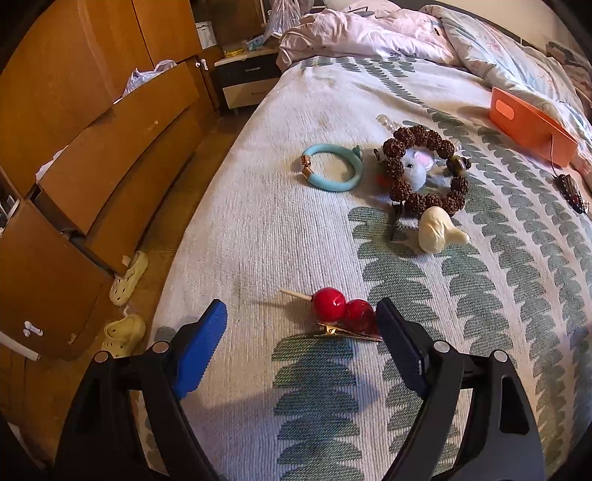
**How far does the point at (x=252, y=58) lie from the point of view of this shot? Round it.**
102 cm.

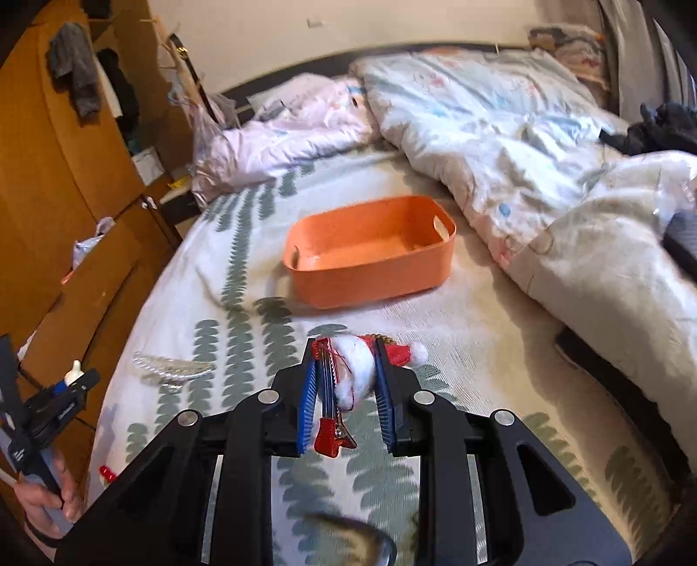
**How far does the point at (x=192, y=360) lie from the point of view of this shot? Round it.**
33 cm.

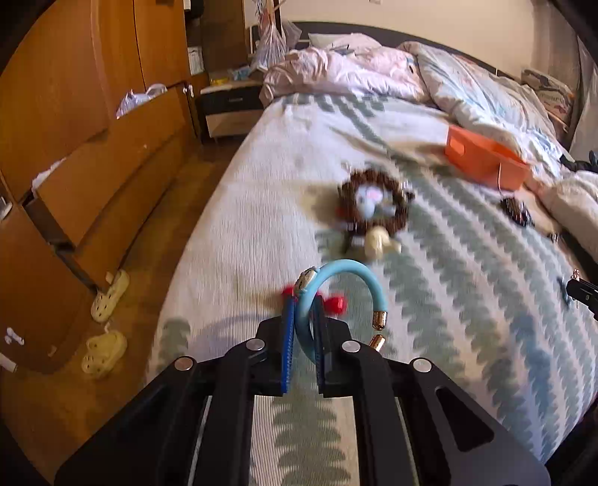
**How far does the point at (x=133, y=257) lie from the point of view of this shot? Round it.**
79 cm.

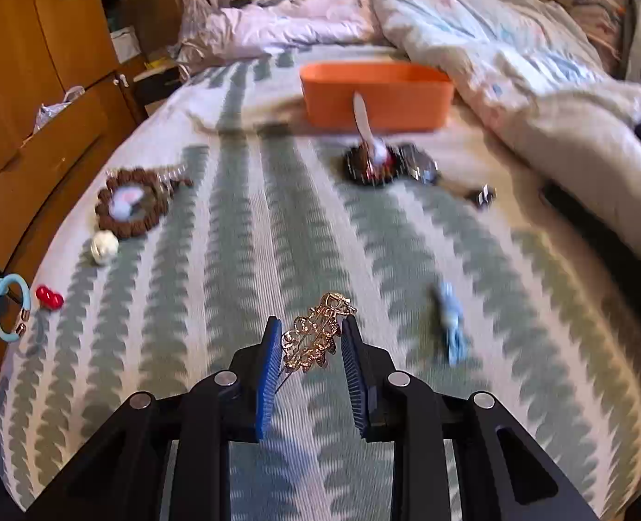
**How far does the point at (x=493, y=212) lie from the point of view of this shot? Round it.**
23 cm.

